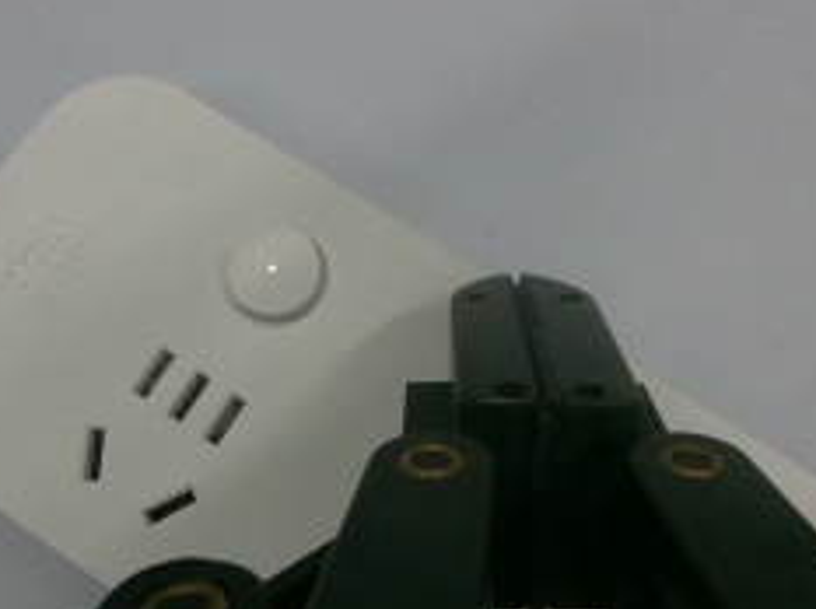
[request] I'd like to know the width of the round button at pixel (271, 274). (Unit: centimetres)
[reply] Just about 1.5 cm.
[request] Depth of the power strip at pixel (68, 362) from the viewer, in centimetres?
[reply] 11.2 cm, roughly.
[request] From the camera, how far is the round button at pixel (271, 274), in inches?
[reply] The camera is 4.5 in from the round button at pixel (271, 274).
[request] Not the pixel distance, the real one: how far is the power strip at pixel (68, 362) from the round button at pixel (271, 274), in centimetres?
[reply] Around 3.3 cm, point to point.
